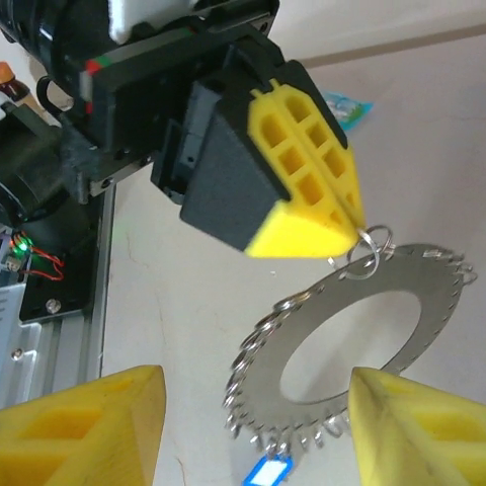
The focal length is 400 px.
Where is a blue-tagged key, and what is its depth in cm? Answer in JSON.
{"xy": [270, 471], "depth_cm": 25.7}
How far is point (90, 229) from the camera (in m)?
0.424
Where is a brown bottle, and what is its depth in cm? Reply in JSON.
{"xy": [1, 75], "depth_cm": 50.4}
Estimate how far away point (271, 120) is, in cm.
13.6
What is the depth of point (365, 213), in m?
0.415
